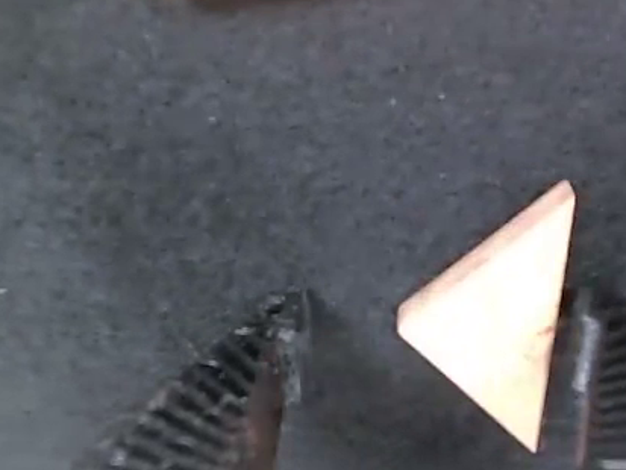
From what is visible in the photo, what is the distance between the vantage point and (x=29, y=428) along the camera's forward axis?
0.14 metres

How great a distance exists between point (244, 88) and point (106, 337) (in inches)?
2.18

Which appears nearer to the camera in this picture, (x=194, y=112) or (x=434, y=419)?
(x=194, y=112)

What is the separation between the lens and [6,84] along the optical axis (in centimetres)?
10.5

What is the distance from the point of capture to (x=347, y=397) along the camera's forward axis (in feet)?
0.41

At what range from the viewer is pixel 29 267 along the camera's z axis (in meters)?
0.12

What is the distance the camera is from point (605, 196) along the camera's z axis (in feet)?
0.32

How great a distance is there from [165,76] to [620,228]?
0.07m

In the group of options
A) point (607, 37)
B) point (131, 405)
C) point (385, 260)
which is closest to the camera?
point (607, 37)

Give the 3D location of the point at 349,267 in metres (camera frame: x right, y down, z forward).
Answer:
(0.006, 0.005, 0.112)

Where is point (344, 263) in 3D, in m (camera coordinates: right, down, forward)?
(0.005, 0.005, 0.111)

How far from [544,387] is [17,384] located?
0.10 meters

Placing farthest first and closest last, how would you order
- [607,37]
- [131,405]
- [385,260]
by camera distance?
1. [131,405]
2. [385,260]
3. [607,37]

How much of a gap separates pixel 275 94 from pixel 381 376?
0.05 m

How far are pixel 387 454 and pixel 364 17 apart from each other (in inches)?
3.19

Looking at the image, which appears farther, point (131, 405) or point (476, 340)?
point (131, 405)

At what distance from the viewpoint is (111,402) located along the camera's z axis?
0.14 meters

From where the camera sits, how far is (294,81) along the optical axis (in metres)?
0.10

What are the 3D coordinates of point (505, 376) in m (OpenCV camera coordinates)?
(0.029, 0.022, 0.104)

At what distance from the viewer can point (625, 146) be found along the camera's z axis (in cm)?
9.4

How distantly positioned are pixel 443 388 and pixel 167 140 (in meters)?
0.06

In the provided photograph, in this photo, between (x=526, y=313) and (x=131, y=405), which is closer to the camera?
(x=526, y=313)

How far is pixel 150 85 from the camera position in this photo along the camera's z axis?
0.10 metres
